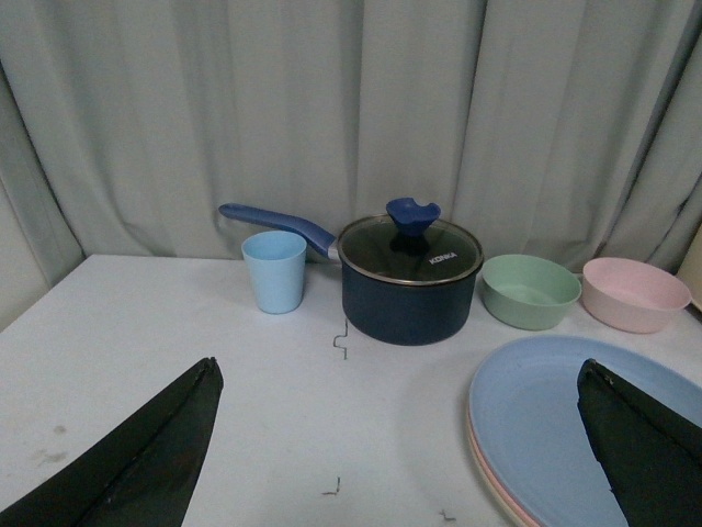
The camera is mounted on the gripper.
**Work out how far the spot at pixel (45, 463) is from the camera's viewpoint.
A. 36.5 cm B. 10.6 cm C. 67.8 cm D. 19.7 cm**
A. 36.5 cm

**Estimate the real-world distance between the spot at pixel (336, 130) and the spot at pixel (45, 463).
A. 10.3 cm B. 5.0 cm C. 21.3 cm D. 43.7 cm**
D. 43.7 cm

**Which is more close to camera, the spot at pixel (184, 103) or the spot at pixel (225, 189)?
A. the spot at pixel (225, 189) B. the spot at pixel (184, 103)**
B. the spot at pixel (184, 103)

**What is the true 3D distance from the spot at pixel (225, 189) to the spot at pixel (290, 75)?
A. 68.0 cm B. 43.4 cm C. 17.6 cm D. 27.6 cm**
C. 17.6 cm

